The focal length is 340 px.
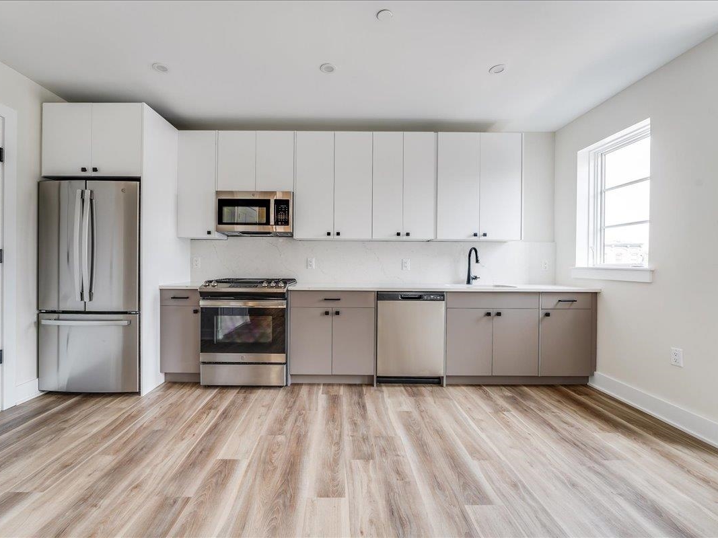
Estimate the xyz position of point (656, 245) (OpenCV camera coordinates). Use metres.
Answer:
(2.20, -0.17, 2.65)

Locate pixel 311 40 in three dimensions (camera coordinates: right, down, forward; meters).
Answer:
(-0.31, -1.46, 2.15)

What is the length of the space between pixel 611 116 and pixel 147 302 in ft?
14.0

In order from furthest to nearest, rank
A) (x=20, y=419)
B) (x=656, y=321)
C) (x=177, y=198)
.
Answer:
(x=177, y=198) > (x=656, y=321) > (x=20, y=419)

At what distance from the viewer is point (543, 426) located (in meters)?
2.40

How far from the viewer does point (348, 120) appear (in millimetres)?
3397

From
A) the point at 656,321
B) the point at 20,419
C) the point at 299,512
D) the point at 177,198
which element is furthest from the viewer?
the point at 177,198

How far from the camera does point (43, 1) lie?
1.78 metres

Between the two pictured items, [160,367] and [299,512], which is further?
[160,367]

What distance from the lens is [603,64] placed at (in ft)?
8.30

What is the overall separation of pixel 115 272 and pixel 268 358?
143 centimetres

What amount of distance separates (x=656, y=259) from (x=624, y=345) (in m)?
0.75

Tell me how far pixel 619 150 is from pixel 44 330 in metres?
5.14

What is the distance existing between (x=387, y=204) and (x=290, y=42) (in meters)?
1.63

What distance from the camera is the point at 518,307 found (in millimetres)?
3171

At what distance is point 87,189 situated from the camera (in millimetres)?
2594

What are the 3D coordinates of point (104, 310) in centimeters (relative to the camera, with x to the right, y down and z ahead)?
(-207, 34, 264)

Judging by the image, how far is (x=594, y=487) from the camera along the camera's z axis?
1.76 m

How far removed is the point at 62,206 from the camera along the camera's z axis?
8.50 ft

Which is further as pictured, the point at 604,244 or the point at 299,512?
the point at 604,244

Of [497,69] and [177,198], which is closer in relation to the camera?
[497,69]

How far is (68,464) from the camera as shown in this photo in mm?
1761

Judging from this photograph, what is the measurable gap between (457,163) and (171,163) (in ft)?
9.09
